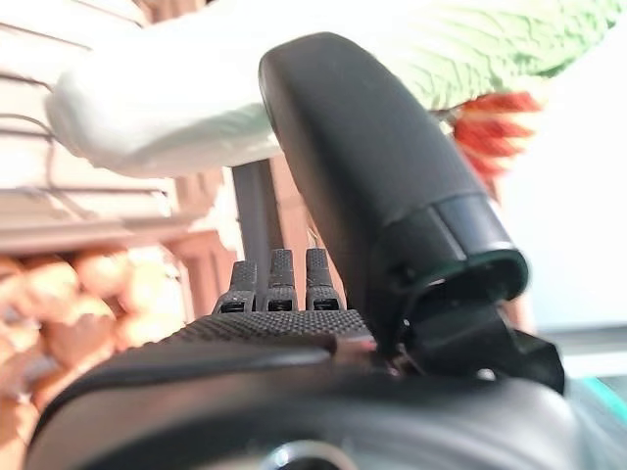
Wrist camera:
the spot at (530, 113) depth: 15.1 inches
the spot at (93, 227) distance to camera: 12.0 inches
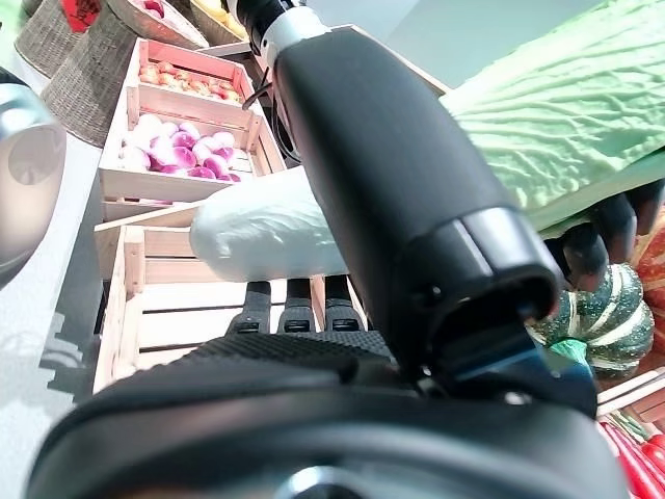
the spot at (476, 372) depth: 2.3 inches
the spot at (610, 322) distance to camera: 13.5 inches
